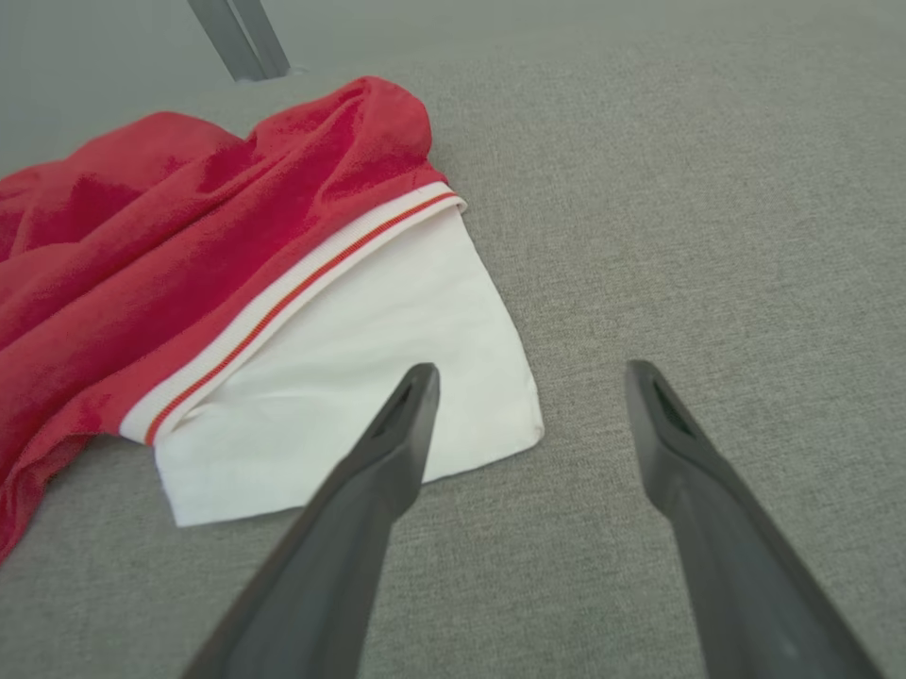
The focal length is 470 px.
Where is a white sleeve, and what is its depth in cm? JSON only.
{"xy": [345, 378], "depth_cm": 17.0}
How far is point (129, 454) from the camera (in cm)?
17.1
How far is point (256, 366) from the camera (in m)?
0.169
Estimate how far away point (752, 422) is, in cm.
16.5
